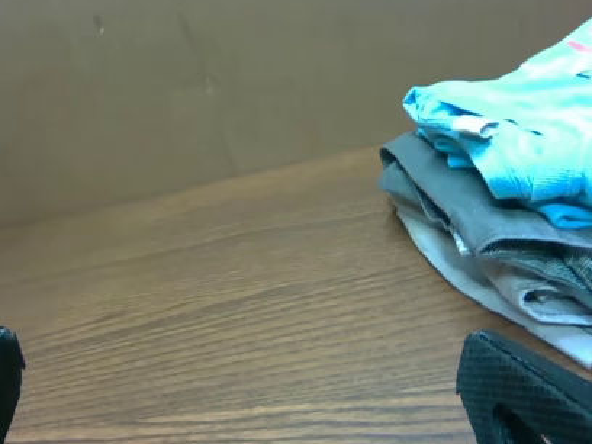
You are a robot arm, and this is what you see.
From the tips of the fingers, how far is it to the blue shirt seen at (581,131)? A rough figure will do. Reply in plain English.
27 centimetres away.
